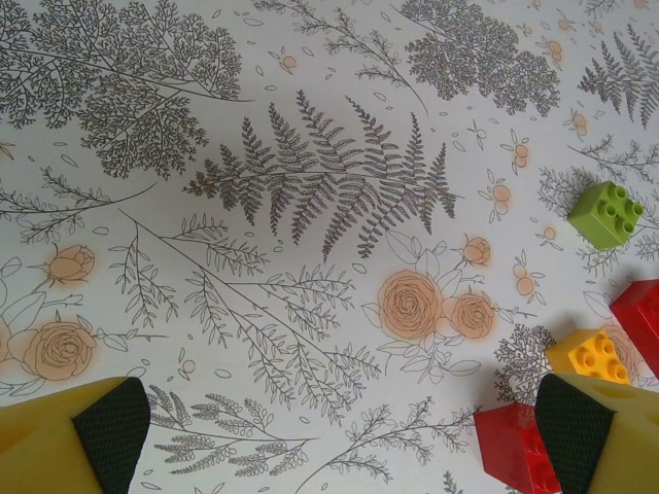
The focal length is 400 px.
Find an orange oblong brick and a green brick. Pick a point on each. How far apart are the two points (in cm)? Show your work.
Orange oblong brick: pixel (587, 354), depth ≈ 22.7 cm
Green brick: pixel (604, 215), depth ≈ 25.0 cm
Gap in the image plane ≈ 8.5 cm
Depth gap = 25.0 - 22.7 = 2.3 cm
Distance = sqrt(gap in the image plane^2 + depth gap^2) = sqrt(8.5^2 + 2.3^2) = 8.8 cm
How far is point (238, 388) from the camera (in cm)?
19.8
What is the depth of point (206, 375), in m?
0.20
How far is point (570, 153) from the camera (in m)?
0.28
